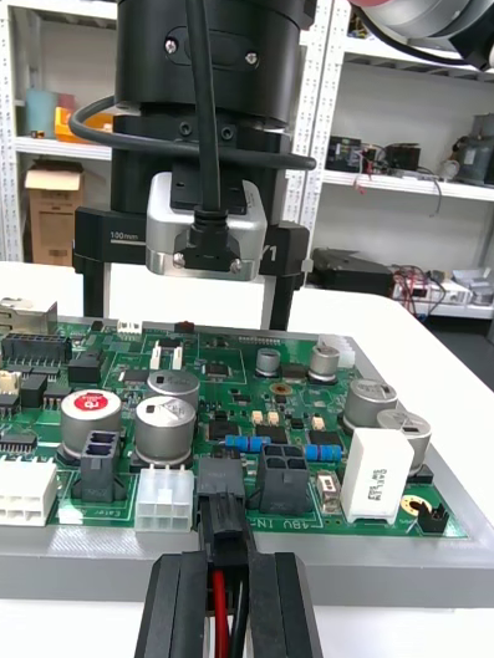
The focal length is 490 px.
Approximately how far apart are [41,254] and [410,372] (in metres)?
2.108

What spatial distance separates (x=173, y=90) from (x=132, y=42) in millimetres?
30

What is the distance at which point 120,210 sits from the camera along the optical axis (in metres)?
0.246

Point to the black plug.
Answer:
(223, 510)

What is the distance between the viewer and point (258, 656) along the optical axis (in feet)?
0.257

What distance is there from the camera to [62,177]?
7.263 ft

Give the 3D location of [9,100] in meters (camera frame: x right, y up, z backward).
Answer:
(-1.001, 0.965, -2.063)

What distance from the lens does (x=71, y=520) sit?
12.6 centimetres

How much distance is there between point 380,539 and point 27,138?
2.396 m

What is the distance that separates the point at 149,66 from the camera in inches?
8.80

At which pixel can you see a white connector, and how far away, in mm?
[167, 500], 126 mm

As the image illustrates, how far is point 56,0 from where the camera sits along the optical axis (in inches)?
77.86

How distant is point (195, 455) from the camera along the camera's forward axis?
161mm

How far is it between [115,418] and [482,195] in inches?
104.50

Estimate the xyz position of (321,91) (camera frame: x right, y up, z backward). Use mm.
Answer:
(325, 1037, -2164)

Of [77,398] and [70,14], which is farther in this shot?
[70,14]

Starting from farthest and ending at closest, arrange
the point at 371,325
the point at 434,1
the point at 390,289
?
the point at 390,289 → the point at 371,325 → the point at 434,1

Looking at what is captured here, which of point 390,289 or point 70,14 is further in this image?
point 390,289

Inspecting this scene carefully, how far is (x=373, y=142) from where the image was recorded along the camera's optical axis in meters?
2.710
